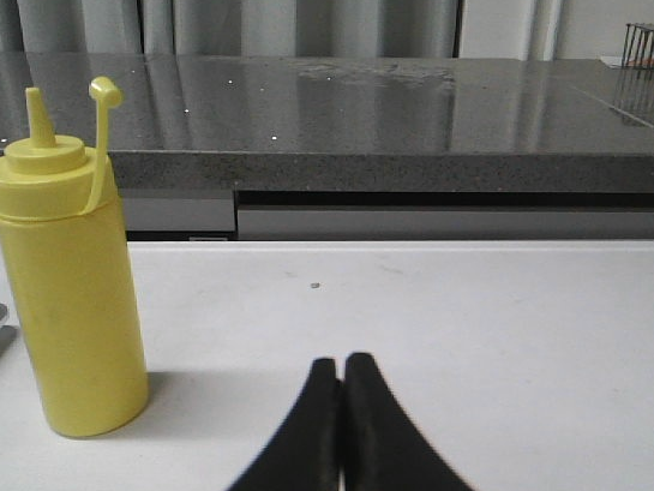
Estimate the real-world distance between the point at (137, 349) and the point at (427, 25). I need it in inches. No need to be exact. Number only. 37
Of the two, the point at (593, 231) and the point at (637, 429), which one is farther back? point at (593, 231)
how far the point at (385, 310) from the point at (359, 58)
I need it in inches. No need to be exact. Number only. 29
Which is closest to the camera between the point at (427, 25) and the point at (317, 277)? point at (317, 277)
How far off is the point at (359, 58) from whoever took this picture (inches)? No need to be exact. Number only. 43
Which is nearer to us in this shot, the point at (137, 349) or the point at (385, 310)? point at (137, 349)
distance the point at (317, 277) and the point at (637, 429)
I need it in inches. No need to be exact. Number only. 11
